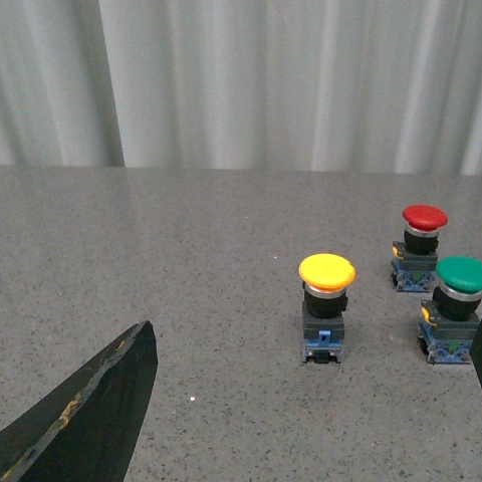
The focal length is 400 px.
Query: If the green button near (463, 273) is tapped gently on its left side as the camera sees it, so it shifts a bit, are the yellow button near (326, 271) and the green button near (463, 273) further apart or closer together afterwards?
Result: further apart
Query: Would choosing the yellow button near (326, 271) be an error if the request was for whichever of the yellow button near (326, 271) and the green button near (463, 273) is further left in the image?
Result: no
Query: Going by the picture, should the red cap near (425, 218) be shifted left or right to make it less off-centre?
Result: left
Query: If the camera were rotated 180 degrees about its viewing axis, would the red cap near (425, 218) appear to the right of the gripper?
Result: no
